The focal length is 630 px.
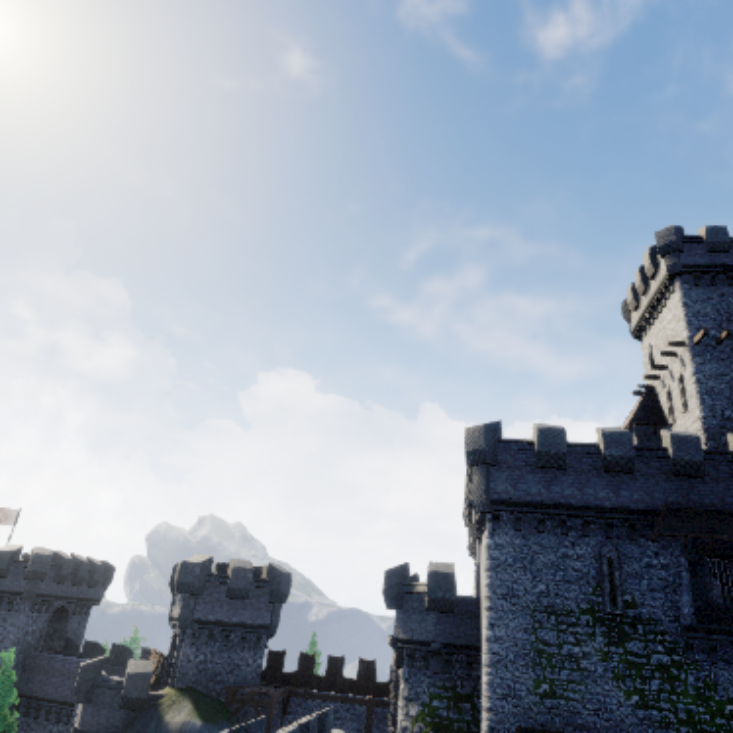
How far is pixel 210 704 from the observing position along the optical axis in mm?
38995

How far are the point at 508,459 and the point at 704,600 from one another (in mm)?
9747

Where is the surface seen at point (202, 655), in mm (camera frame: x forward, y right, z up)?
(40947, -9649, -16838)

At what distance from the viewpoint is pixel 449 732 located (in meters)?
31.7

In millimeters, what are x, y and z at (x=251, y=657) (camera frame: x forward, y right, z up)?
(41910, -6886, -17400)

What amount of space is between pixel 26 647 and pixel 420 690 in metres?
33.9

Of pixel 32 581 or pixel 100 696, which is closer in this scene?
pixel 100 696

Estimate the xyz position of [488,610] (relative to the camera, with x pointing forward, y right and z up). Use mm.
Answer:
(28716, 5385, -10226)

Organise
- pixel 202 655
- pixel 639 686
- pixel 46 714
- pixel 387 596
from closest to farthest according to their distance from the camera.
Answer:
pixel 639 686 → pixel 387 596 → pixel 202 655 → pixel 46 714

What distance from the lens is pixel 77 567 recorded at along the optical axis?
183 feet

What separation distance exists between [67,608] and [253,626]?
2289 cm

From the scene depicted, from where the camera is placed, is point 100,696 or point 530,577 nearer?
point 530,577

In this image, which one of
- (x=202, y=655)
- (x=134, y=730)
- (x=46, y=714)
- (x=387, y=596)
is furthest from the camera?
(x=46, y=714)

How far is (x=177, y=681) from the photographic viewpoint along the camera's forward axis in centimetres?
4013

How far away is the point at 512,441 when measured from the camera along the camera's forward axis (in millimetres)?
30575

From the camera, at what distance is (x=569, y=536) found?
29132 millimetres

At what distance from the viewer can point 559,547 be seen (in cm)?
2901

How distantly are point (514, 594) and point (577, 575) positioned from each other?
286cm

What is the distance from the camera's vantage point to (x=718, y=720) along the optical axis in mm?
26103

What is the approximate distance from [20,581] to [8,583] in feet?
3.01

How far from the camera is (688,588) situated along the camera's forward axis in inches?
1086

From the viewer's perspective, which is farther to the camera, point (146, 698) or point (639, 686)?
point (146, 698)

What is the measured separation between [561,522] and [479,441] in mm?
4966
